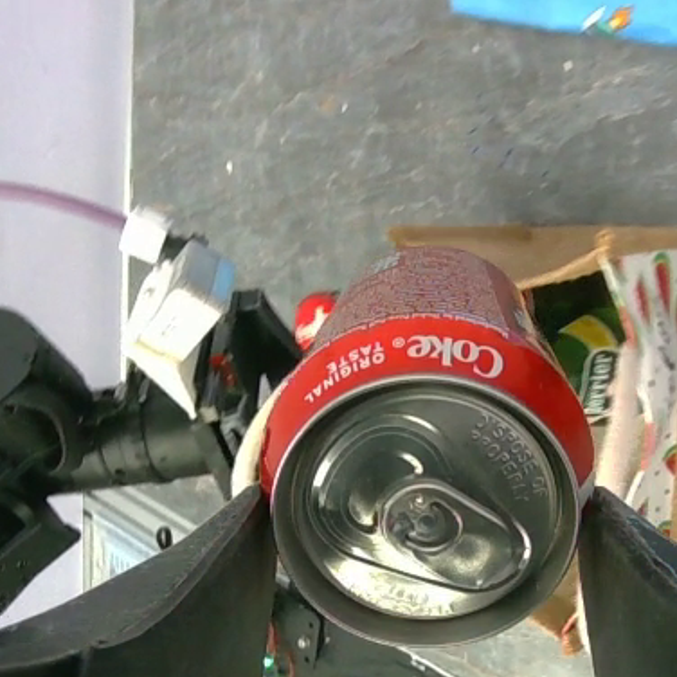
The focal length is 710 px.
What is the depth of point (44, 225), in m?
0.743
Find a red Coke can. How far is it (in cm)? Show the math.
Location: (429, 456)
Opposite edges: (276, 534), (564, 378)
Apparent size = sqrt((564 - 276)^2 + (534 - 378)^2) = 328 px
Actual size: about 5.6 cm
Distance from the camera = focal length * actual size / apparent size = 710 * 5.6 / 328 = 12.1 cm
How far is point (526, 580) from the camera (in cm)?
12.4
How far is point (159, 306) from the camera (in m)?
0.304
